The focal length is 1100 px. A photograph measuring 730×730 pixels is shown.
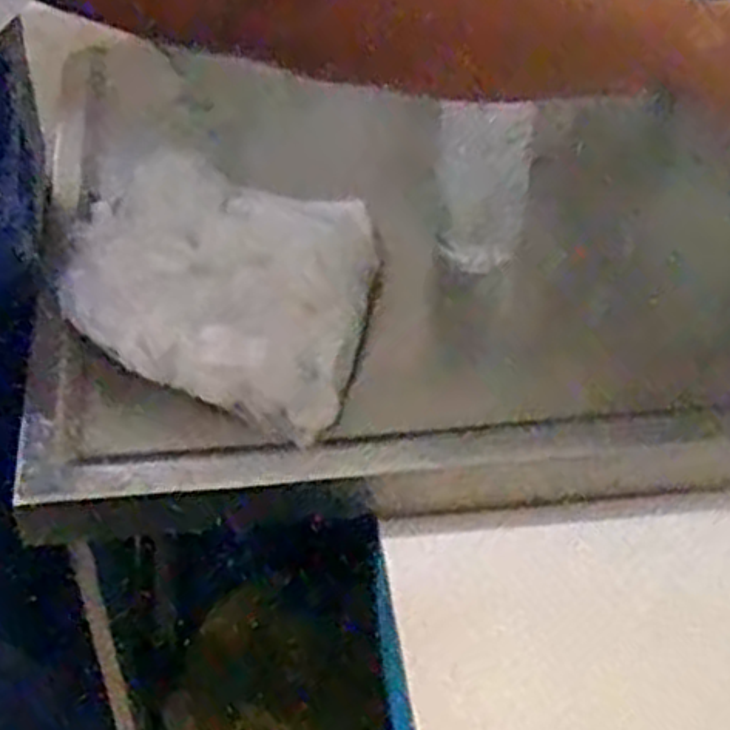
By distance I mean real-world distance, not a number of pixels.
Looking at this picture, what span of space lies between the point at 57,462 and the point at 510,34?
381 mm

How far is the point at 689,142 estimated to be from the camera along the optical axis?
78.2 cm

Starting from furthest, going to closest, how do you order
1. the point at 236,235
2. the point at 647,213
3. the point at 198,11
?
the point at 647,213, the point at 236,235, the point at 198,11

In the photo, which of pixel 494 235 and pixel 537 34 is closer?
pixel 537 34

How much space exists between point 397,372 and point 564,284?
5.80 inches

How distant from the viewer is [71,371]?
2.199ft

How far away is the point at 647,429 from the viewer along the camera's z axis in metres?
0.66

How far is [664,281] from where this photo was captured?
82.7cm

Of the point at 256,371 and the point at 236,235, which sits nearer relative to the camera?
the point at 256,371

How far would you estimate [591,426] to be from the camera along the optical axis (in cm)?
65.8

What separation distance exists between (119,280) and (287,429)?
0.482ft

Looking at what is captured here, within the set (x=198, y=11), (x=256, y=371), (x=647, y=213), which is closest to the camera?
(x=198, y=11)

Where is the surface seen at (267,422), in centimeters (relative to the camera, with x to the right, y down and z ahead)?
(-5.9, 3.5, 65.6)

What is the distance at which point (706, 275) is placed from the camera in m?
0.83

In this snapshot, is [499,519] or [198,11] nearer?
[198,11]

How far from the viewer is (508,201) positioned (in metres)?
0.76

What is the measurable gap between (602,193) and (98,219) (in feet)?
1.15

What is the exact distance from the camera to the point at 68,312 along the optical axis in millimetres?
694

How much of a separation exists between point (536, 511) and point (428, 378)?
0.14 m

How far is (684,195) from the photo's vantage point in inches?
31.46

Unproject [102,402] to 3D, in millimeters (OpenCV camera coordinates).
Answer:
(-160, 23, 658)

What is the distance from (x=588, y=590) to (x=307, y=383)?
0.21m

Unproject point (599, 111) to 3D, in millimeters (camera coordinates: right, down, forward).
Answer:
(155, -168, 750)
